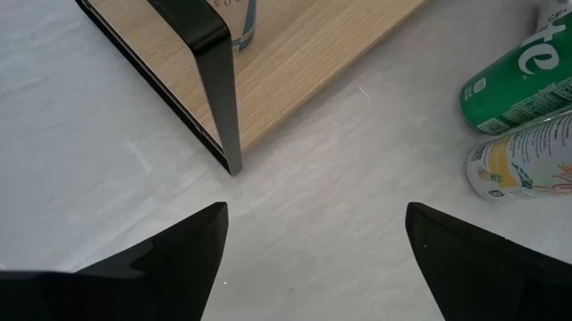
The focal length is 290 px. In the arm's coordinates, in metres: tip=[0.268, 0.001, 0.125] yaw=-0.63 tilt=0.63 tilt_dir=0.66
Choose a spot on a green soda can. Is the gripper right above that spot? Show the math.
Green soda can: at (517, 94)
Spot straight below the gripper: (271, 226)
Offset right in the image ≈ 0.184 m
Offset up in the image ≈ 0.098 m
Image right, in the arm's axes = (cos(yaw), sin(yaw)) = (cos(-0.63), sin(-0.63)) = (0.808, -0.589)
Image up, in the arm's axes = (-sin(yaw), cos(yaw)) = (0.589, 0.808)
Move = offset right × image right + offset up × image up = 0.184 × (0.808, -0.589) + 0.098 × (0.589, 0.808) = (0.206, -0.029) m
New position = tip + move = (0.268, 0.001) + (0.206, -0.029) = (0.474, -0.028) m
Distance to move = √(0.206² + (-0.029)²) = 0.208 m
Lined up (within 0.02 m)? 0.208 ≥ 0.02, so no
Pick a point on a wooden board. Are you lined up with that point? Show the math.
Wooden board: at (316, 34)
Spot straight below the gripper: (271, 226)
Offset right in the image ≈ 0.028 m
Offset up in the image ≈ 0.145 m
Image right, in the arm's axes = (cos(yaw), sin(yaw)) = (cos(-0.63), sin(-0.63)) = (0.808, -0.589)
Image up, in the arm's axes = (-sin(yaw), cos(yaw)) = (0.589, 0.808)
Move = offset right × image right + offset up × image up = 0.028 × (0.808, -0.589) + 0.145 × (0.589, 0.808) = (0.108, 0.101) m
New position = tip + move = (0.268, 0.001) + (0.108, 0.101) = (0.376, 0.102) m
Distance to move = √(0.108² + 0.101²) = 0.148 m
Lined up (within 0.02 m)? 0.148 ≥ 0.02, so no
